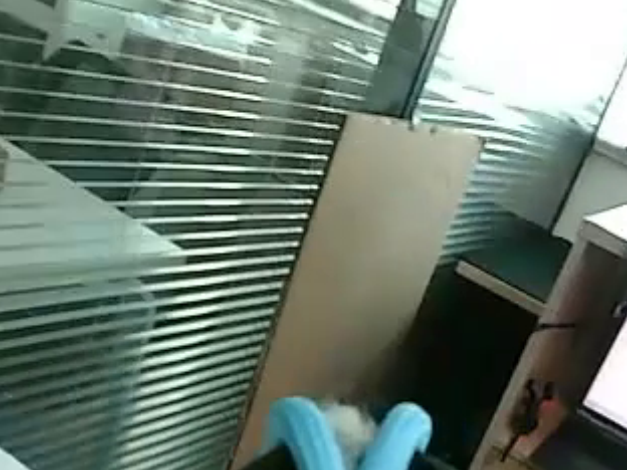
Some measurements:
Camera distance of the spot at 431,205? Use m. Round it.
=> 1.5 m
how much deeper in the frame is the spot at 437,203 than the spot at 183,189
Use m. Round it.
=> 0.5 m
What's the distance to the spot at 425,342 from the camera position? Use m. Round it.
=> 1.8 m
